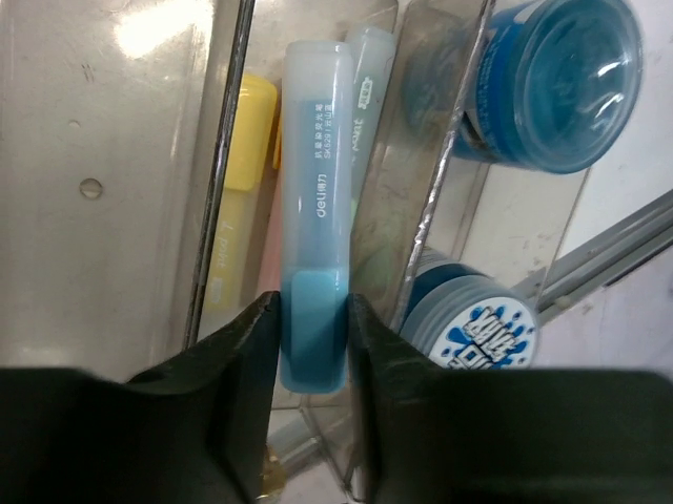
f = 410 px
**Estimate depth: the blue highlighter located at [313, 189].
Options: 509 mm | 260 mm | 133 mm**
133 mm

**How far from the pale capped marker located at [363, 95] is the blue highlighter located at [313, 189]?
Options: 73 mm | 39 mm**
73 mm

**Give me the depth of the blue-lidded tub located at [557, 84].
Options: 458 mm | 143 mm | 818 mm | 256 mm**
143 mm

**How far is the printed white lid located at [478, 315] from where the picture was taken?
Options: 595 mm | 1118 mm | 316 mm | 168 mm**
168 mm

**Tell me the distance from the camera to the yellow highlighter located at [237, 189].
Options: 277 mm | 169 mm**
169 mm

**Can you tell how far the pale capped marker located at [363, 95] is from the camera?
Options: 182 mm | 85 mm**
182 mm

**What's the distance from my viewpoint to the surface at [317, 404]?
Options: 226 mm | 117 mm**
226 mm

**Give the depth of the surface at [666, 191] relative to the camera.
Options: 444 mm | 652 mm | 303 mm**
303 mm

